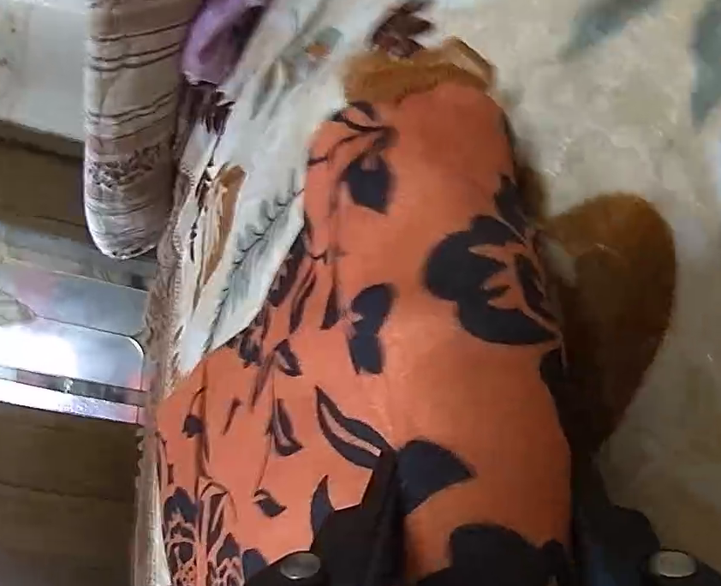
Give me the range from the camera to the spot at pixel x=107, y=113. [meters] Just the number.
0.515
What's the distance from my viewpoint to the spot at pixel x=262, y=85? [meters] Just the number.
0.483
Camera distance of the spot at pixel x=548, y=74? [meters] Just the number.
0.162
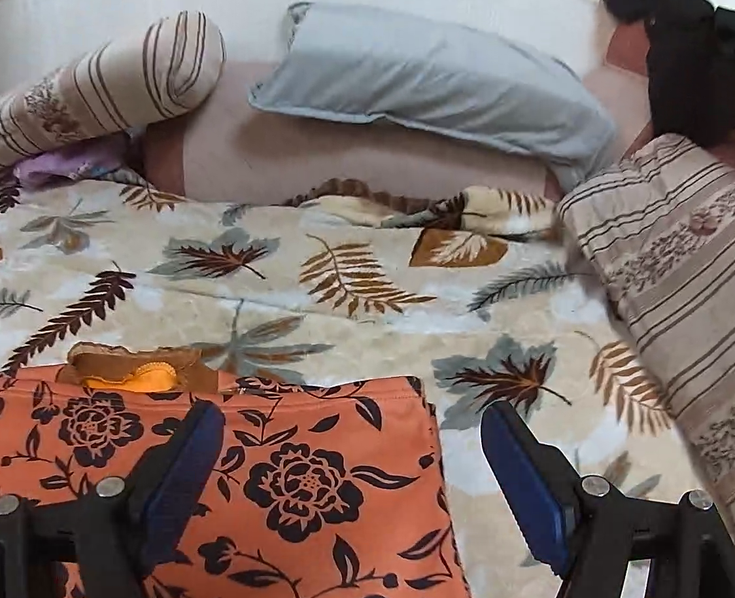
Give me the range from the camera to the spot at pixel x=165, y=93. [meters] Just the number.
0.441
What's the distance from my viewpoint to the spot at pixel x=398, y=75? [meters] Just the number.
0.493
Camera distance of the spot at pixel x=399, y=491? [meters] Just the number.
0.259
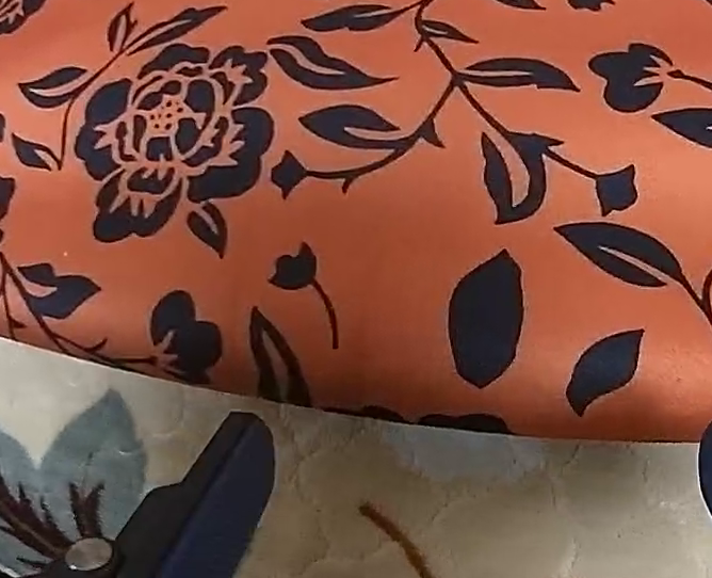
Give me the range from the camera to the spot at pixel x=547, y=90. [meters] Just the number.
0.174
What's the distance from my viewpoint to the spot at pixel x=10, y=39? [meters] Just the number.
0.238
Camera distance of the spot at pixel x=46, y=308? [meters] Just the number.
0.188
